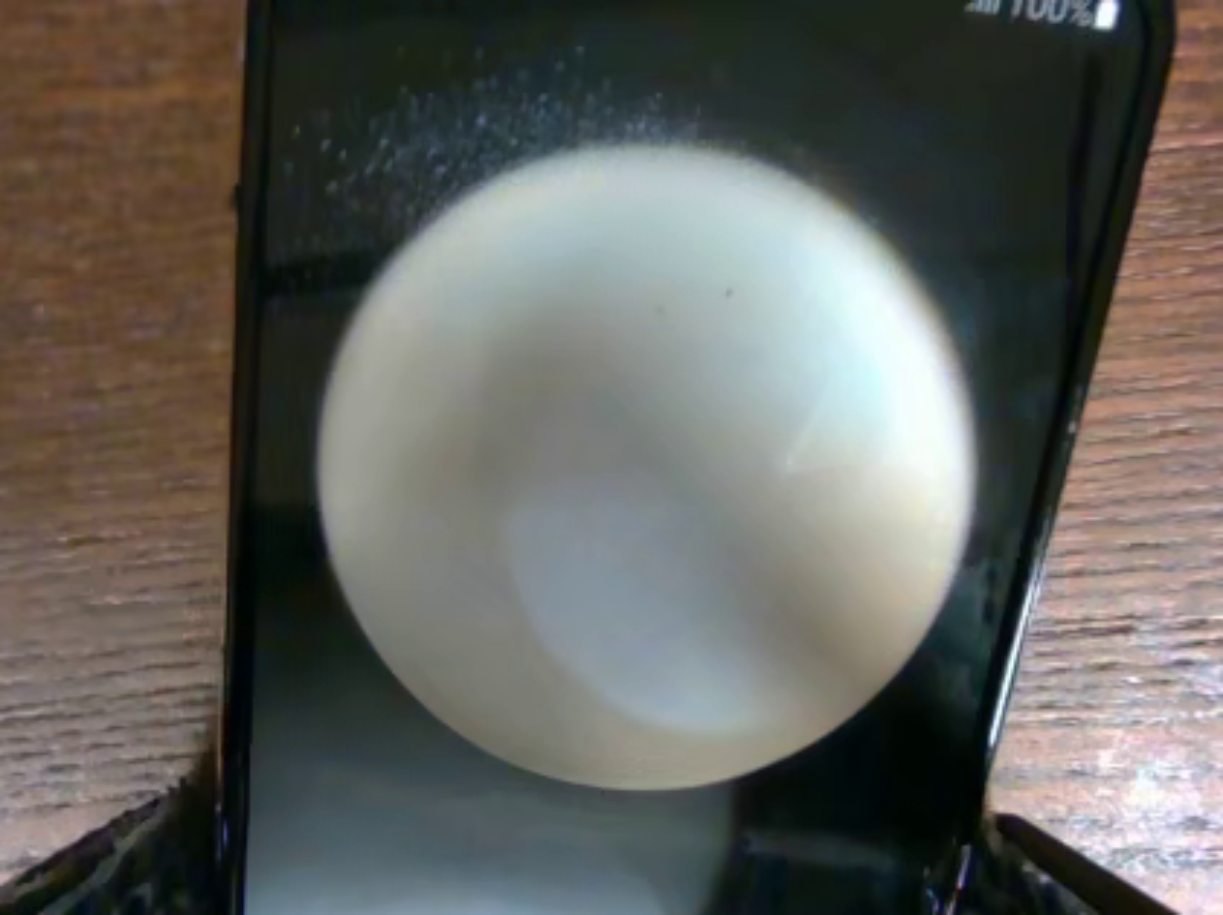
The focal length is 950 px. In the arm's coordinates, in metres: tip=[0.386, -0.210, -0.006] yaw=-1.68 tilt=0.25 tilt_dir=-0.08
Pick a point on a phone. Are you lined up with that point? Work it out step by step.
Phone: pixel (474, 901)
Where the gripper would land: (594, 858)
Offset right in the picture ≈ -0.013 m
Offset up in the picture ≈ -0.004 m
Picture right, in the arm's axes = (cos(yaw), sin(yaw)) = (cos(-1.68), sin(-1.68)) = (-0.109, -0.994)
Picture up, in the arm's axes = (-sin(yaw), cos(yaw)) = (0.994, -0.109)
Move = offset right × picture right + offset up × picture up = -0.013 × (-0.109, -0.994) + (-0.004) × (0.994, -0.109) = (-0.003, 0.013) m
New position = tip + move = (0.386, -0.210) + (-0.003, 0.013) = (0.383, -0.197) m
Length of the move = √((-0.003)² + 0.013²) = 0.013 m
Lined up (within 0.02 m)? 0.013 < 0.02, so yes
